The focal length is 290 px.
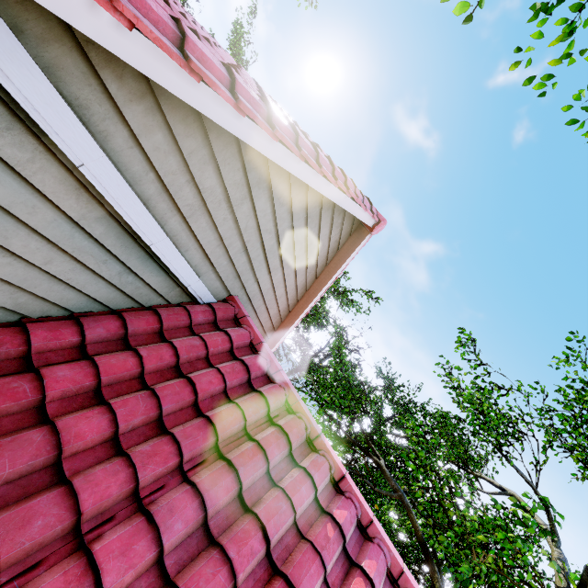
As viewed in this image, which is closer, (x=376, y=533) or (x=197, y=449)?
(x=197, y=449)

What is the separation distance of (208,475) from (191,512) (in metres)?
0.32

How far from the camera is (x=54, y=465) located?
231cm

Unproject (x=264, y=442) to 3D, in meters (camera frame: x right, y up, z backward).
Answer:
(-0.35, -1.73, -3.43)

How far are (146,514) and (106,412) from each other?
0.92 meters

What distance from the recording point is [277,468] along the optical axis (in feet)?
11.2

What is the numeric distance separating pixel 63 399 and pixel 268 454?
2106mm

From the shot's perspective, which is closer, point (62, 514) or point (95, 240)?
point (62, 514)

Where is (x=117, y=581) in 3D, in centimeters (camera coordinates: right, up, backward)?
(-123, -200, -205)

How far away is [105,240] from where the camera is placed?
8.70 feet

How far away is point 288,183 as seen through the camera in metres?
3.46

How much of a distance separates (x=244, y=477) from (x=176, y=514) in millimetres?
732

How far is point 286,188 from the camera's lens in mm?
3508

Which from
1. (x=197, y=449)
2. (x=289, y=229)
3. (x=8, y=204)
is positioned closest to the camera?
(x=8, y=204)

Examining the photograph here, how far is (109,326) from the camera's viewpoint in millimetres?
3229

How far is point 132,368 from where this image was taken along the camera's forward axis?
10.2 ft

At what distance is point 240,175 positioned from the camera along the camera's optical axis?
9.65ft

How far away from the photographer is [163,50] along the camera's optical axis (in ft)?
5.20

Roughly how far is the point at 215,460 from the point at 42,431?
1.52m

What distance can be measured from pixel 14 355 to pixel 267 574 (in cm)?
301

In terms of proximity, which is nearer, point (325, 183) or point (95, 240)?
point (95, 240)

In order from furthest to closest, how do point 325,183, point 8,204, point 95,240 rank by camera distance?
point 325,183, point 95,240, point 8,204

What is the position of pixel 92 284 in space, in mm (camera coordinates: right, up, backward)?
(-2047, 98, -2984)
